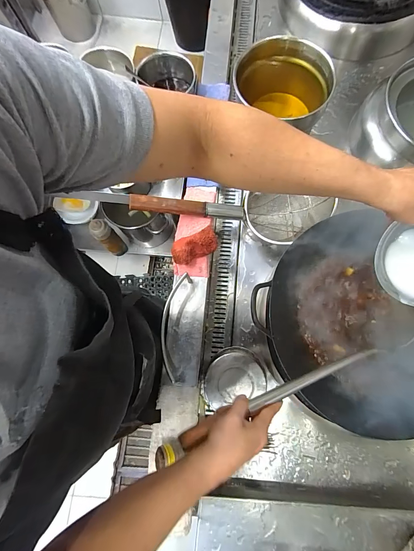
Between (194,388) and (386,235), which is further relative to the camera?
(194,388)

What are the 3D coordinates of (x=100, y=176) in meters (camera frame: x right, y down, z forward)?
(-0.091, -0.088, 0.260)

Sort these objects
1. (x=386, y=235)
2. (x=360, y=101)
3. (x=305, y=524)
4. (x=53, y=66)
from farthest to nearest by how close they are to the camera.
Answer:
1. (x=360, y=101)
2. (x=305, y=524)
3. (x=386, y=235)
4. (x=53, y=66)

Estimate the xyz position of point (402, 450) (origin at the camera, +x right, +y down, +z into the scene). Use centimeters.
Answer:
(48.1, 42.6, 60.7)

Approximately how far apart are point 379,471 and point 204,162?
775 millimetres

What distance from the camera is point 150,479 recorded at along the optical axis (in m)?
0.34

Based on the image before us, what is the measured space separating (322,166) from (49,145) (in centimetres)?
26.8

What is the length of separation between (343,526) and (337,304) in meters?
0.46

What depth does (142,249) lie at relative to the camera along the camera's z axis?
1357 mm

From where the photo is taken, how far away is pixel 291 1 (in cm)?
95.6

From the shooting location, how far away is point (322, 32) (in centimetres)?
90.2

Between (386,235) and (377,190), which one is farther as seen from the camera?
(386,235)

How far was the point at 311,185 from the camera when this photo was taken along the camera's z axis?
329 mm

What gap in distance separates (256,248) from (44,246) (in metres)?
0.61

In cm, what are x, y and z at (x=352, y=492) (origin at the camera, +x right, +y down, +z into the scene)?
(34.2, 50.2, 58.6)

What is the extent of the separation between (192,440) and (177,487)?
2.27 inches

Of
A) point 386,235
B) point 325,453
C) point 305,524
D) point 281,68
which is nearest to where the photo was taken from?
point 386,235

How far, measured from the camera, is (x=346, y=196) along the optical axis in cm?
33.1

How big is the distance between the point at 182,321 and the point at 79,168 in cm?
46.8

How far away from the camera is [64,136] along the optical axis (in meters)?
0.21

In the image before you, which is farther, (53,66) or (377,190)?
(377,190)

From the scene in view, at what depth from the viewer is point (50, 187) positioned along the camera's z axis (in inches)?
10.01

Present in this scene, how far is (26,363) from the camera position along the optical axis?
217 mm
